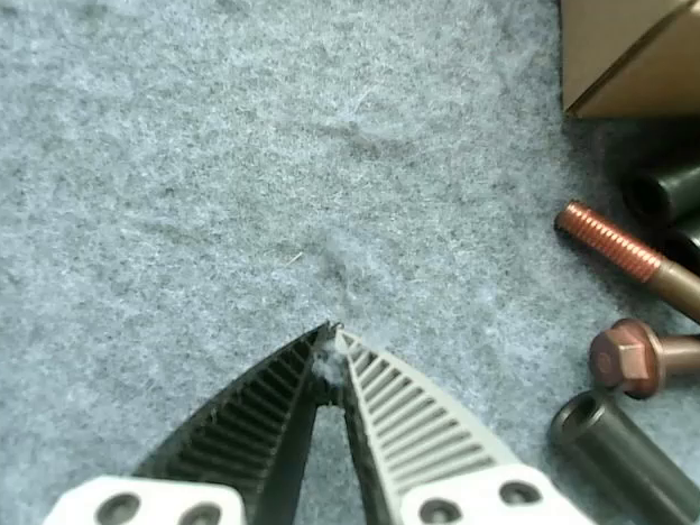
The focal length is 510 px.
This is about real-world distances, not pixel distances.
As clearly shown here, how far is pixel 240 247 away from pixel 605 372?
0.332 ft

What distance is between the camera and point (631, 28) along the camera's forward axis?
0.349ft

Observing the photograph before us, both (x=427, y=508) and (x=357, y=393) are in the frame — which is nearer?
(x=427, y=508)

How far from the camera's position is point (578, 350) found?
0.138 m

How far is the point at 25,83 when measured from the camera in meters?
0.145

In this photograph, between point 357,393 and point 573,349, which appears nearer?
point 357,393

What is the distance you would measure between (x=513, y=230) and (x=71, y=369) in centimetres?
12.6

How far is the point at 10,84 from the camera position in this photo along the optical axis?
14.5 cm

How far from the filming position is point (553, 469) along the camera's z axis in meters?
0.134

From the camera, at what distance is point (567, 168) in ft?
0.469

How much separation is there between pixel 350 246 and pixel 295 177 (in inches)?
0.97

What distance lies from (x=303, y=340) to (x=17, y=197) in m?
0.091

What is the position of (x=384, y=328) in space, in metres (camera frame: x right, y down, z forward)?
(0.009, 0.018, 0.138)

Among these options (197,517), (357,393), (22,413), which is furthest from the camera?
(22,413)

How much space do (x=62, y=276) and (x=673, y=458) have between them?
0.172 meters

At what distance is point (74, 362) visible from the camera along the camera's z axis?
137mm

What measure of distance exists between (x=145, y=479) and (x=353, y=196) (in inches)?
3.45

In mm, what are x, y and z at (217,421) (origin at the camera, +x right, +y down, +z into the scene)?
(-25, 29, 94)

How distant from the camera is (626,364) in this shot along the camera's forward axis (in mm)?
123

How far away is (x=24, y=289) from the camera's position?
0.455ft

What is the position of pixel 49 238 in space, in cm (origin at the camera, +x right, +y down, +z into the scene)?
(-8.2, -0.7, 14.0)

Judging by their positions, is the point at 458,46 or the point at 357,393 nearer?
the point at 357,393

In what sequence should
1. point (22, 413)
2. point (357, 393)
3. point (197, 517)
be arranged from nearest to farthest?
1. point (197, 517)
2. point (357, 393)
3. point (22, 413)
